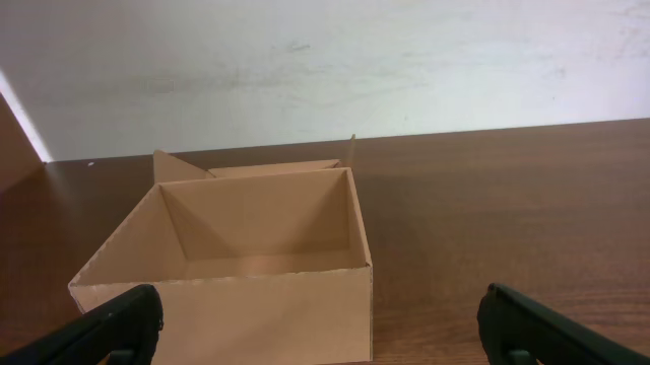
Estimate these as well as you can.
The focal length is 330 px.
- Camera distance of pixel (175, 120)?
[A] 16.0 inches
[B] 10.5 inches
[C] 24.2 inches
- C
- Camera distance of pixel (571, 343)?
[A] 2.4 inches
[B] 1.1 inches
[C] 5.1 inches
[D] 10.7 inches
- A
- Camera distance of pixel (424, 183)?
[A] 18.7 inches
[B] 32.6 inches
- A
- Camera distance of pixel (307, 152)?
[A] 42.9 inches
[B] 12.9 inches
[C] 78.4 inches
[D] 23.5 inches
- D
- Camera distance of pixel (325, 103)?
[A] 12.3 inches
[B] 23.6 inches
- B
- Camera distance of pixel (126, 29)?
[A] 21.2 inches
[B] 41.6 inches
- A
